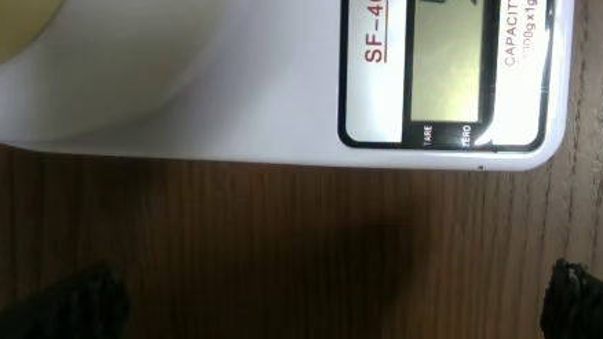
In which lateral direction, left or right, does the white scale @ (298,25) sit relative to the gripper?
Should be left.
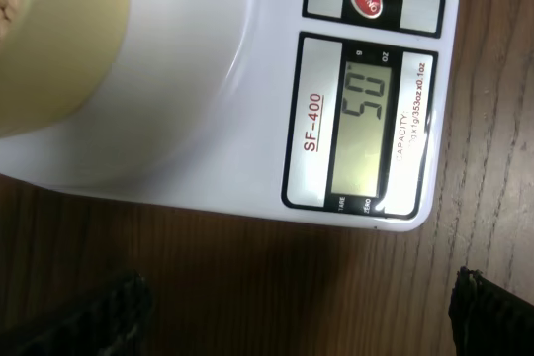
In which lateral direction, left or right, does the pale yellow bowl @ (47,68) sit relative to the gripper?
Should be left.
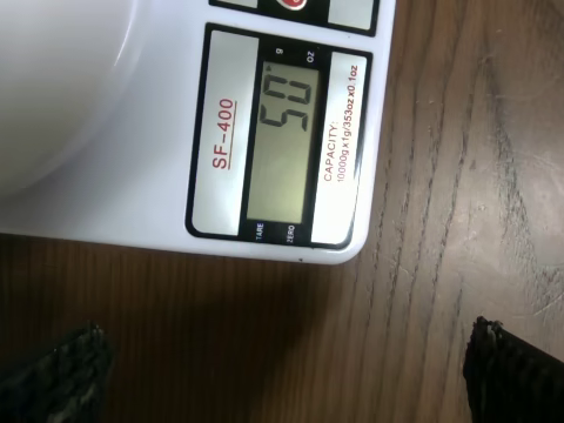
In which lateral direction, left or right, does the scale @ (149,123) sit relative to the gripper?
Should be left.
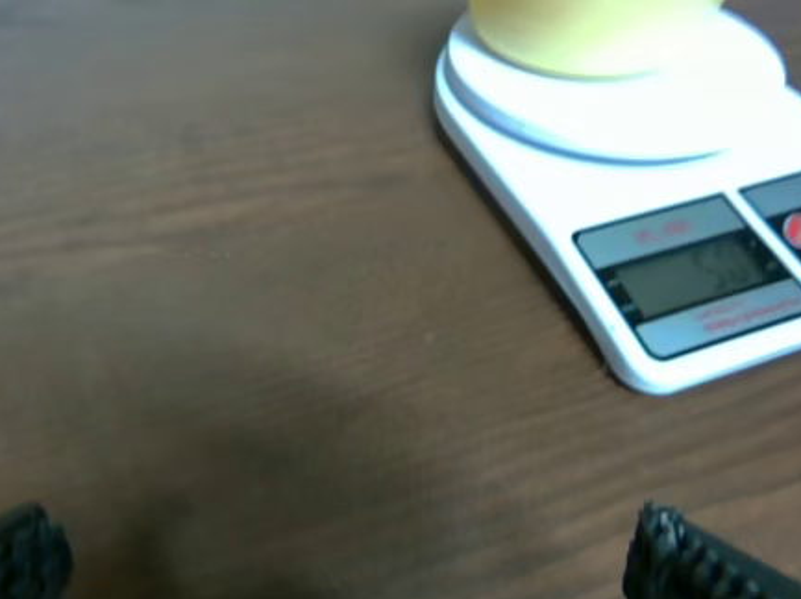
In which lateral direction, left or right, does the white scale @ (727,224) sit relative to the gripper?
Should be right.
